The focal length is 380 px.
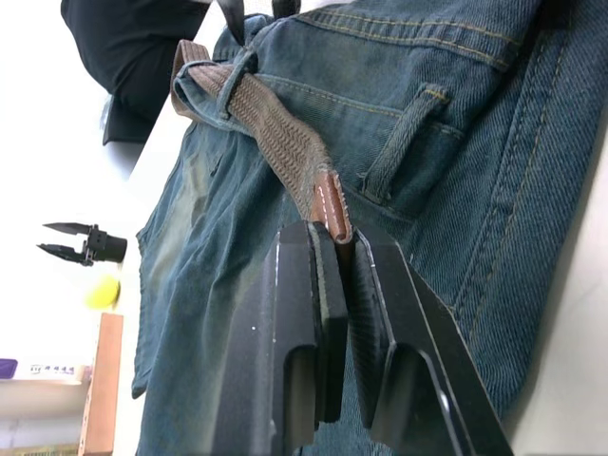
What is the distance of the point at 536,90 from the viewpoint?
138 mm

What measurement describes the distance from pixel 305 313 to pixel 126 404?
52.7 cm

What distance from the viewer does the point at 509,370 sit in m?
0.12

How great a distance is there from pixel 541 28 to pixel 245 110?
0.567 ft

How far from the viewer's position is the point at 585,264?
0.395 ft

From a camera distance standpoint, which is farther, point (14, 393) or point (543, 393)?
point (14, 393)

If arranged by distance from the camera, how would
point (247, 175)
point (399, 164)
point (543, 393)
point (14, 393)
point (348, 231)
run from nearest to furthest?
point (348, 231), point (543, 393), point (399, 164), point (247, 175), point (14, 393)

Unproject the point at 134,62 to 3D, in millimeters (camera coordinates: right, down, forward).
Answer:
(-402, -397, 899)

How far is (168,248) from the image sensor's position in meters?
0.47

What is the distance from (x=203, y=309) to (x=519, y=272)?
0.25 m

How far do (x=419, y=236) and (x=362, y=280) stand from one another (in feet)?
0.31

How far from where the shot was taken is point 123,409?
0.48 m

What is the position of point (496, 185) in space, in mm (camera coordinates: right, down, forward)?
(75, -15, 141)

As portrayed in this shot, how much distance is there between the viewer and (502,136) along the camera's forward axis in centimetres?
14.3

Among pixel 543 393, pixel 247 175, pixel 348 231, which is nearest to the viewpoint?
pixel 348 231

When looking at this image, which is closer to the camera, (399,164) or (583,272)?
(583,272)

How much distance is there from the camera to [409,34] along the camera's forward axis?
17.4cm

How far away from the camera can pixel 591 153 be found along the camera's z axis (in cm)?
12.4

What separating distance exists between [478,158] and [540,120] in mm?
24

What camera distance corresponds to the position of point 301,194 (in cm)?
14.0

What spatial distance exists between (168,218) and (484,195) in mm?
443

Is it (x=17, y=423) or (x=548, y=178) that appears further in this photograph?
(x=17, y=423)

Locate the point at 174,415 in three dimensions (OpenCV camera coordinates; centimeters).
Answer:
(-10.6, 15.9, 31.1)
